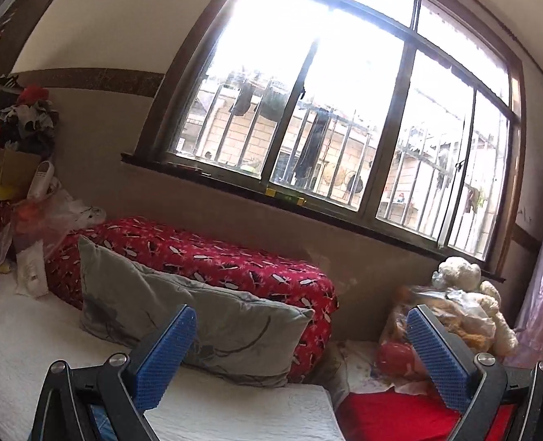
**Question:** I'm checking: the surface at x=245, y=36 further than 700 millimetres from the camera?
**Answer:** Yes

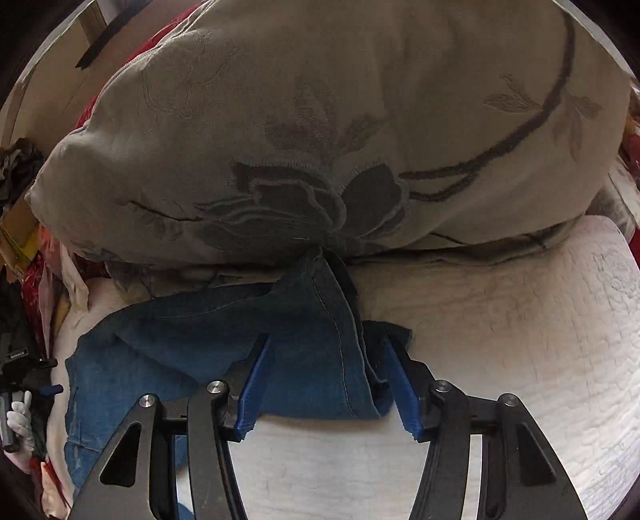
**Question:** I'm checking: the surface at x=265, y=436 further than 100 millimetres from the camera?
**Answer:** Yes

